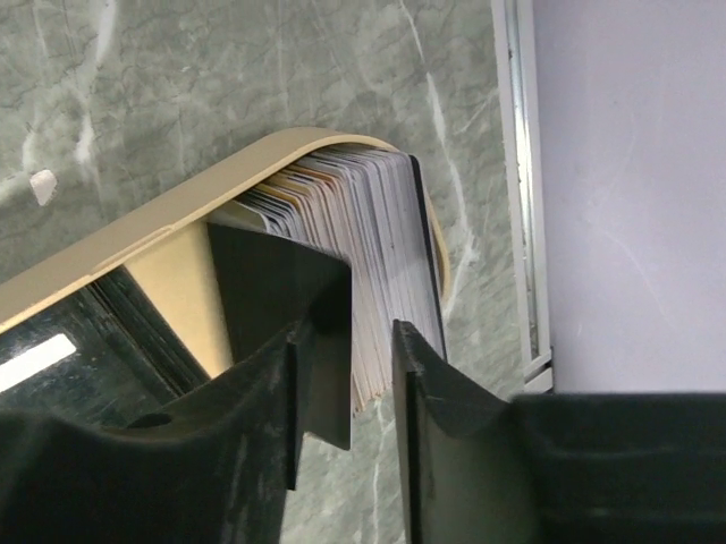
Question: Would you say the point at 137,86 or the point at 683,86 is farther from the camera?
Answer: The point at 683,86 is further.

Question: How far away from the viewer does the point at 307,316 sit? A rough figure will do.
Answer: I'd say 150 millimetres.

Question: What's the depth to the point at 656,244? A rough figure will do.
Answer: It's roughly 273 millimetres from the lens.

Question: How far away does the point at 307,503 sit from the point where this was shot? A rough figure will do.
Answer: 272 millimetres from the camera.

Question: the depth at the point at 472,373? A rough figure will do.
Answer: The point at 472,373 sits about 303 millimetres away.

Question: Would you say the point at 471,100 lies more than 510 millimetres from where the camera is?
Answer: no

